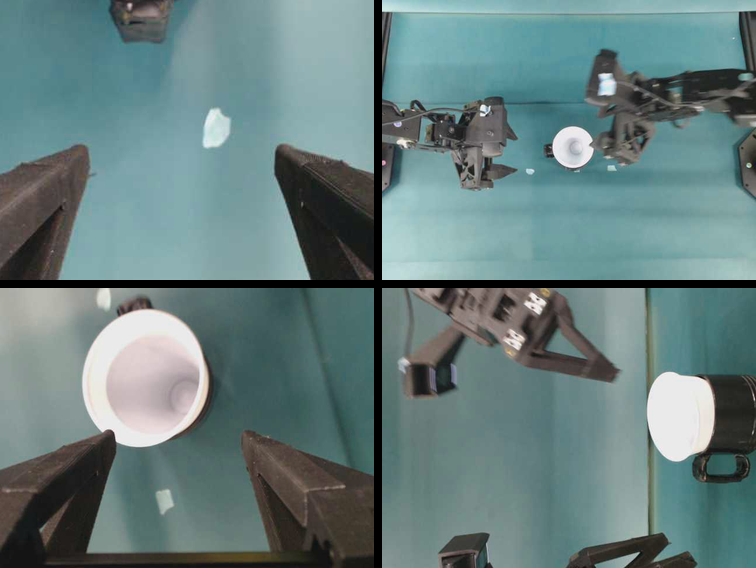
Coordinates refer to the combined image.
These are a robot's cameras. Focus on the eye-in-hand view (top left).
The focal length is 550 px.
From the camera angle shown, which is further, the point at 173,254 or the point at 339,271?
the point at 173,254

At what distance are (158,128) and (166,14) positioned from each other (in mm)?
69

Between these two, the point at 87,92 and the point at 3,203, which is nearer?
the point at 3,203

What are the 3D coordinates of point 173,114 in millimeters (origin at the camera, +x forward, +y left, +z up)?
(249, 6, 12)

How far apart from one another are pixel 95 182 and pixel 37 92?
0.05 m

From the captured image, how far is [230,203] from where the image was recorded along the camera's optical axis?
0.25 m

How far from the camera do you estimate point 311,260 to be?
0.457 feet

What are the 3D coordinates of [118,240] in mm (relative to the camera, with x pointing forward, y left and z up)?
(244, 30, -45)

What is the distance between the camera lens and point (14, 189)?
4.57 inches

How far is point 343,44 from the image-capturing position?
0.828 ft

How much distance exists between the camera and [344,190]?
11.7cm

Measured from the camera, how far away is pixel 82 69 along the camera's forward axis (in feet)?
0.82

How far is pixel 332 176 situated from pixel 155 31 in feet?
0.34

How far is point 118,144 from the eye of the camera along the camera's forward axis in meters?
0.25

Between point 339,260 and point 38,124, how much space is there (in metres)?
0.16

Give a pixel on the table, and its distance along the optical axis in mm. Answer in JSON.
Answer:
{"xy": [372, 57], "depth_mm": 252}

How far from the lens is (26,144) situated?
9.72 inches

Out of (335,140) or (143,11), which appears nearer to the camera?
(143,11)
